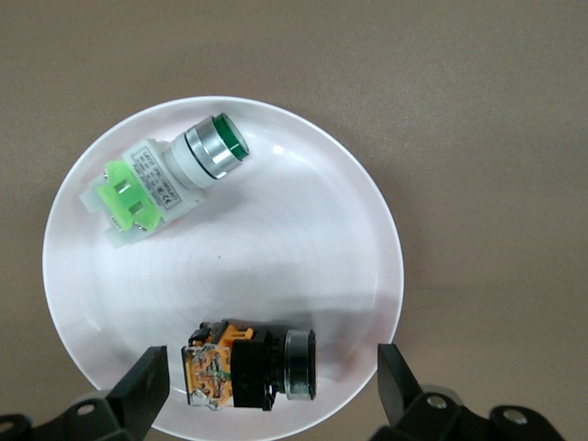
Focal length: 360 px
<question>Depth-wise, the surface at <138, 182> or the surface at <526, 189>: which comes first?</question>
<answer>the surface at <138, 182></answer>
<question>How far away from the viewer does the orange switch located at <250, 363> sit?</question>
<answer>6.9 inches</answer>
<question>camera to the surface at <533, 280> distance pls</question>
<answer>7.6 inches</answer>
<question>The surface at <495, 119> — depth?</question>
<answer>7.1 inches</answer>
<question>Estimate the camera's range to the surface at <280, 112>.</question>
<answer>6.4 inches</answer>
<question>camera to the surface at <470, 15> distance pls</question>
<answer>6.8 inches</answer>
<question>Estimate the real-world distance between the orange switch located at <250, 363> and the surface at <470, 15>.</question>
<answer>8.0 inches</answer>
